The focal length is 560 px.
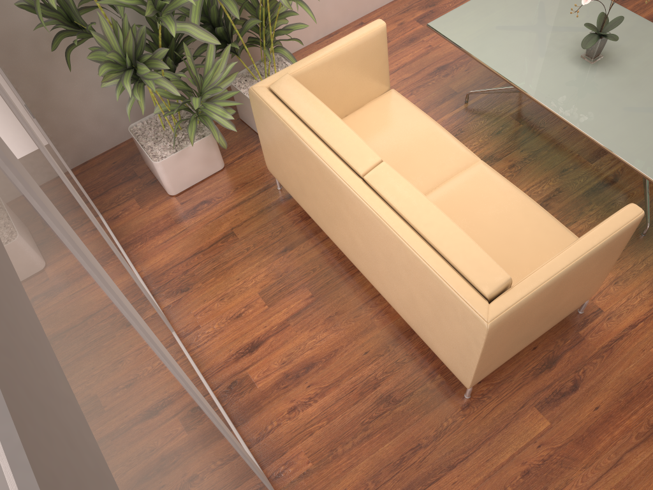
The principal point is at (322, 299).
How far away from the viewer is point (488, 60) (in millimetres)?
3189

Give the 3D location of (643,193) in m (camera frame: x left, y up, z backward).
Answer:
(-1.89, 0.63, -3.30)

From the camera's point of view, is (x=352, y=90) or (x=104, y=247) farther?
(x=352, y=90)

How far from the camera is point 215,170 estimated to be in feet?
12.2

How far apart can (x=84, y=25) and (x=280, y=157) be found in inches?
45.9

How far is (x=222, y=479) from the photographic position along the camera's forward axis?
2.94 ft

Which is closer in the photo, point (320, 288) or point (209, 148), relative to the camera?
point (320, 288)

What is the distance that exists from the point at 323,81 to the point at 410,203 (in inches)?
43.6

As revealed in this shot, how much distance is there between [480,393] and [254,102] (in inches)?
74.7

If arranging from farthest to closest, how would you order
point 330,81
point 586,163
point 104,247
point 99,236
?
point 586,163 → point 330,81 → point 99,236 → point 104,247

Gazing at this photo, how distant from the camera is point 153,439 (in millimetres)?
544

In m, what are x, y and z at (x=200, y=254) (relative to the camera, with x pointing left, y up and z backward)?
(0.74, 0.27, -3.40)

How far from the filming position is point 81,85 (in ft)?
11.6

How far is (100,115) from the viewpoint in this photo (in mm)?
3733

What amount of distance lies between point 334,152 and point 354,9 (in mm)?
2307

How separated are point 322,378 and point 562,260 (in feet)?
4.28

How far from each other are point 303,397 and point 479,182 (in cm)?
143

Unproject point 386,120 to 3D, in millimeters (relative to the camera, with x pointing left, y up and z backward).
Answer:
(-369, 1027, -3222)

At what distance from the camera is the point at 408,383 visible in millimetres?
2852

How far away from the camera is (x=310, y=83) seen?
3.04m

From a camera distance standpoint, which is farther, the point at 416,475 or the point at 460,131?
the point at 460,131

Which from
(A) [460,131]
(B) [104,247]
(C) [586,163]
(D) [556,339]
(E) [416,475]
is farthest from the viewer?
(A) [460,131]

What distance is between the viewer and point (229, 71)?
317 centimetres
